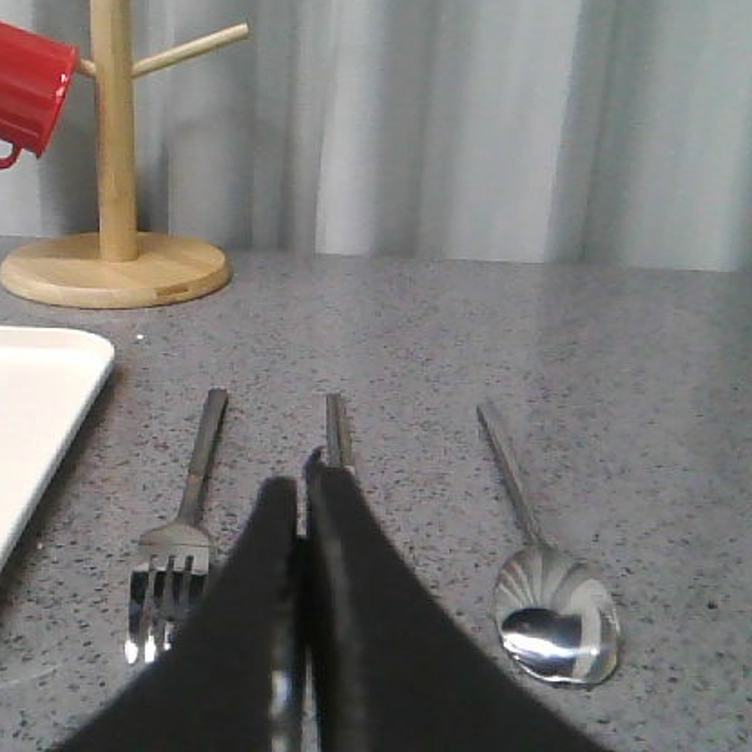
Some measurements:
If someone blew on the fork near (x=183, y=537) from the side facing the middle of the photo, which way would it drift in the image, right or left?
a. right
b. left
b

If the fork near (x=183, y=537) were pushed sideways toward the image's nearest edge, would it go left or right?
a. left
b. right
a

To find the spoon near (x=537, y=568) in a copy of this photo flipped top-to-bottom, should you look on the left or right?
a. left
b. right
b

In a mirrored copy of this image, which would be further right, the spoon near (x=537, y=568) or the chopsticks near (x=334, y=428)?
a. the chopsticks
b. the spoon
a

